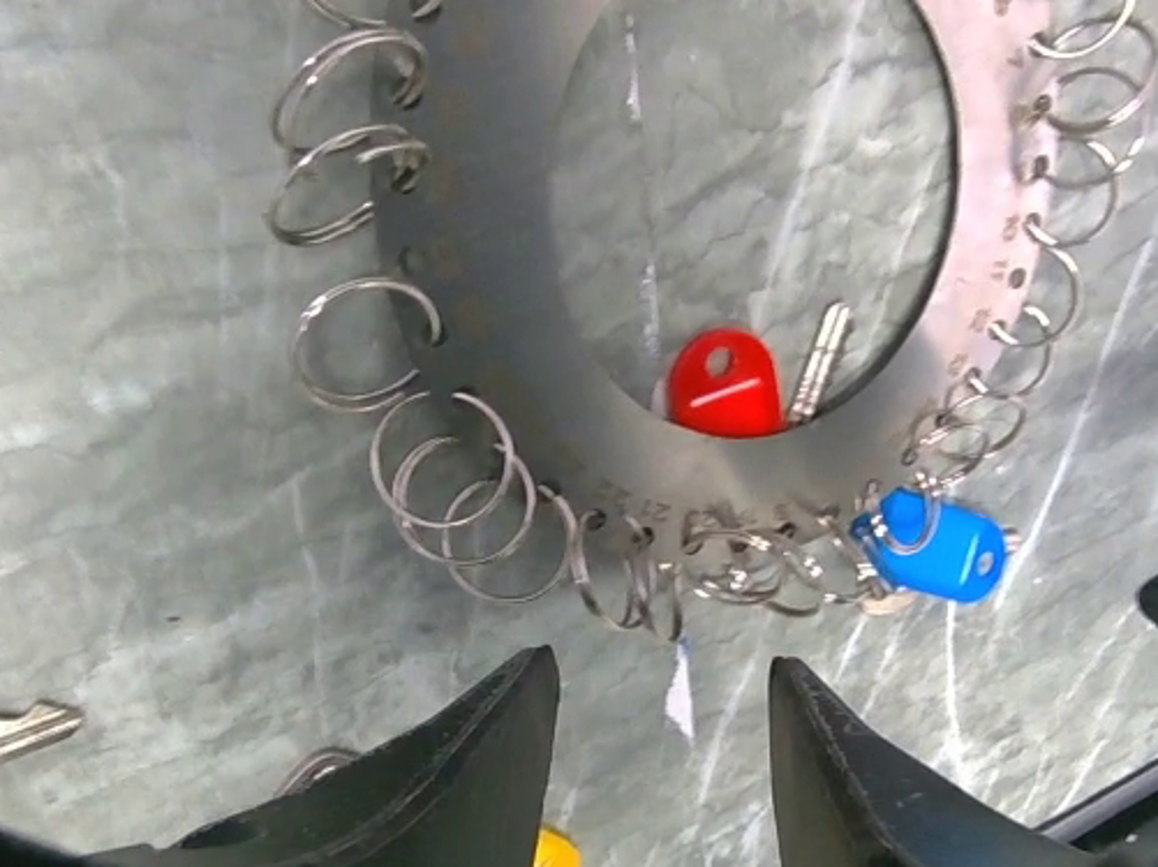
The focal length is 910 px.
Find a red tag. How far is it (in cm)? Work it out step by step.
Location: (722, 391)
Opposite edges: (719, 331), (729, 435)
Span in pixels = sqrt((729 - 719)^2 + (435 - 331)^2) = 104 px
True span ≈ 2.0 cm
Distance = focal length * true span / span in pixels = 910 * 2.0 / 104 = 17.5 cm
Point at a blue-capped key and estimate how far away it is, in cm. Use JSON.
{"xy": [962, 560], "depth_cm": 21.5}
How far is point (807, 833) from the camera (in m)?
0.095
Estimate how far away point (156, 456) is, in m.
0.133
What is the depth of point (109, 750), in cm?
14.8
